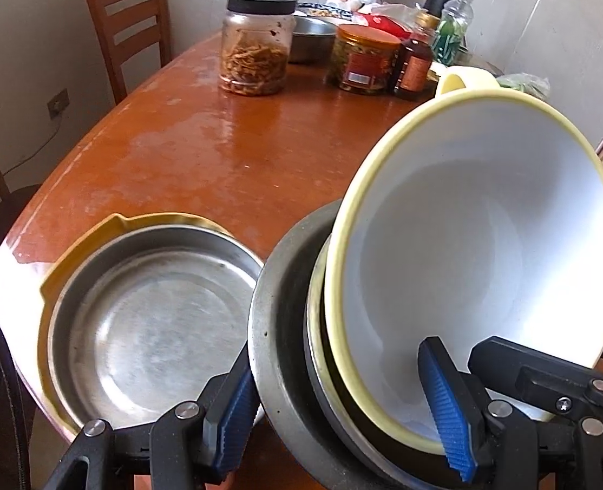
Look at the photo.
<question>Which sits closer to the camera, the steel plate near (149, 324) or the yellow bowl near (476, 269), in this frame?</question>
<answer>yellow bowl</answer>
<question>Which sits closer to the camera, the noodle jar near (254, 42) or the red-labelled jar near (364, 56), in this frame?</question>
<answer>noodle jar</answer>
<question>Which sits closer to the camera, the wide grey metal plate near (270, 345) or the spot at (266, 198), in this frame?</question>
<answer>wide grey metal plate near (270, 345)</answer>
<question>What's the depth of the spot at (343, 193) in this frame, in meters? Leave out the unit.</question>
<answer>0.31</answer>
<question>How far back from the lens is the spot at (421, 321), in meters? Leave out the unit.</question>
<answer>0.12</answer>
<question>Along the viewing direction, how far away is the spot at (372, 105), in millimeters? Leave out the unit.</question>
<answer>456</answer>
